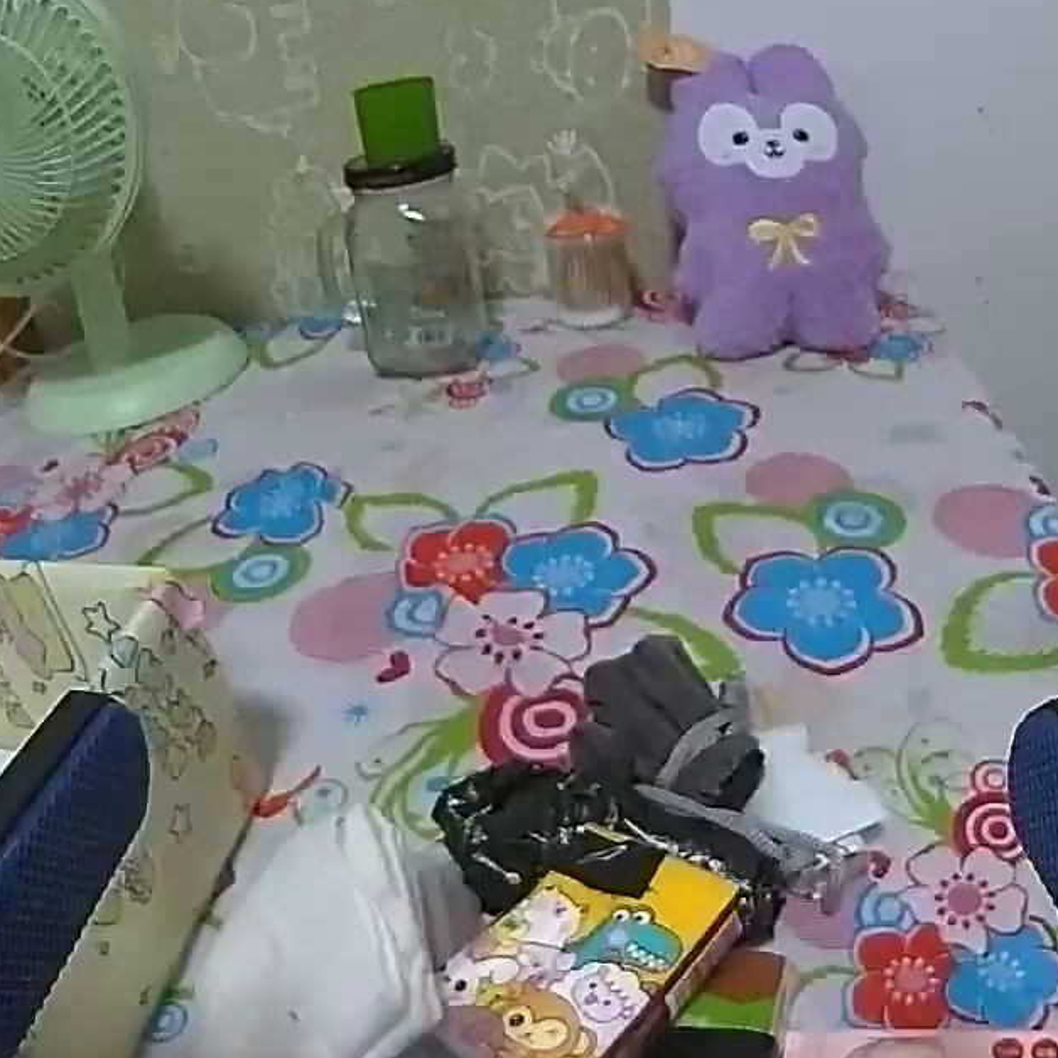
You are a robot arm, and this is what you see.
Which is larger in real life: the purple plush or the white cloth seen at [316, 976]?
the purple plush

In this photo, which way must the white cloth seen at [316, 976] travel vertically to reach the purple plush: up or down?
up

Horizontal direction for moving the white cloth seen at [316, 976] to the purple plush? (left/right)
right

To get the white cloth seen at [316, 976] over to the purple plush, would it have to move closer to the camera or farther from the camera?
farther

